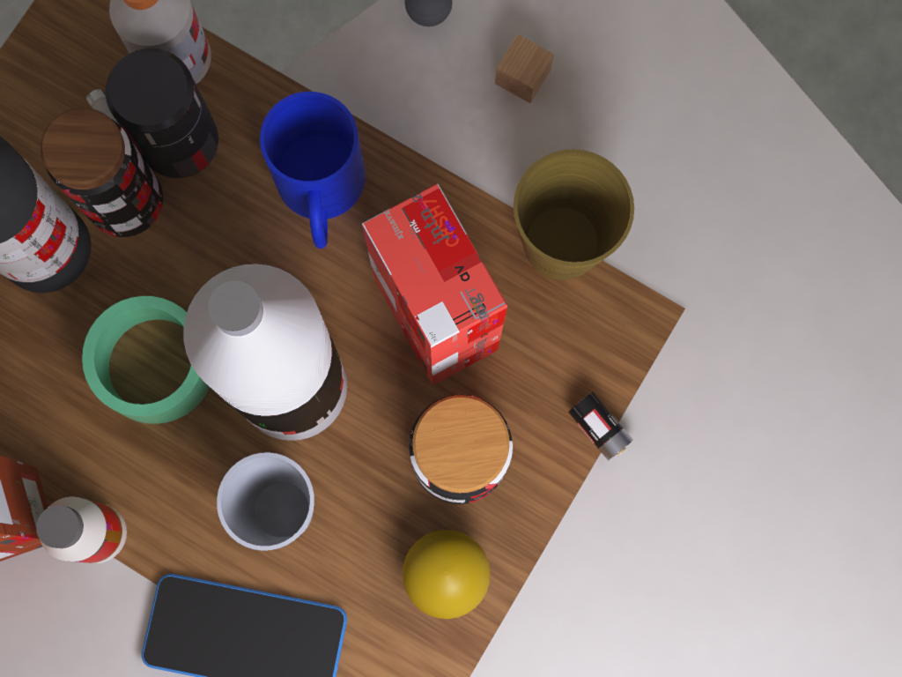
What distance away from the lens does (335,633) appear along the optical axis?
105.5cm

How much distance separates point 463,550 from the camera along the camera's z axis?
1017mm

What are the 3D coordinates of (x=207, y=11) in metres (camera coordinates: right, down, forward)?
(-0.360, -0.484, 2.025)

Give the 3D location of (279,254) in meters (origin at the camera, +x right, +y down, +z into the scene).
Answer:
(-0.140, -0.069, 1.118)

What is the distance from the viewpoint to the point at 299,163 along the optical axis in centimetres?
112.8

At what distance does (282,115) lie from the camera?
106.0 centimetres

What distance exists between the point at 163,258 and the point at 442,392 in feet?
0.831

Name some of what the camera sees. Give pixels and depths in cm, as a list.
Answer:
- ball [446, 574]: 100.6 cm
- cup [572, 212]: 112.2 cm

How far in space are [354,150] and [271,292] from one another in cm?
23.1

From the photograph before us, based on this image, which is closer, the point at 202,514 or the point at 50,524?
the point at 50,524

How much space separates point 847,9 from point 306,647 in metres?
1.404

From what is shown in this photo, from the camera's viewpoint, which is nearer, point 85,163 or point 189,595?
point 85,163

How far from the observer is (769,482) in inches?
42.84

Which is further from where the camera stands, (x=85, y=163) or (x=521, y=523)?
(x=521, y=523)

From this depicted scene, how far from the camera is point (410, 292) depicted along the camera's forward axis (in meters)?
0.934

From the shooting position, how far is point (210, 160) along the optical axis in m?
1.127

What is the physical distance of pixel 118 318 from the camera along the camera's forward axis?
1067mm

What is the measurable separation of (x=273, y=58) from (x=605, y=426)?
1125 millimetres
